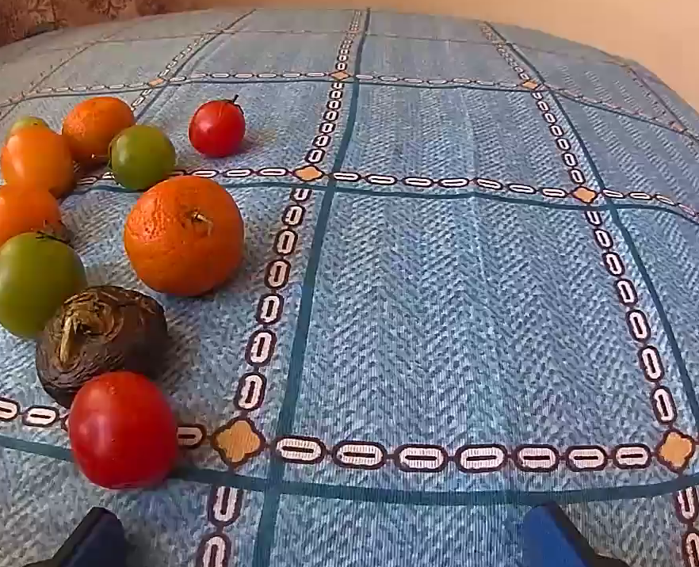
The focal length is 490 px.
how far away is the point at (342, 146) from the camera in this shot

Approximately 23.4 cm.

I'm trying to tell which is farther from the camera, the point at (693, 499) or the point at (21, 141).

The point at (21, 141) sits farther back.

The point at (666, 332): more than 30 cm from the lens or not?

No.

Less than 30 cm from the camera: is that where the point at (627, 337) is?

Yes.

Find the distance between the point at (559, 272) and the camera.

It's about 17.0 cm away.

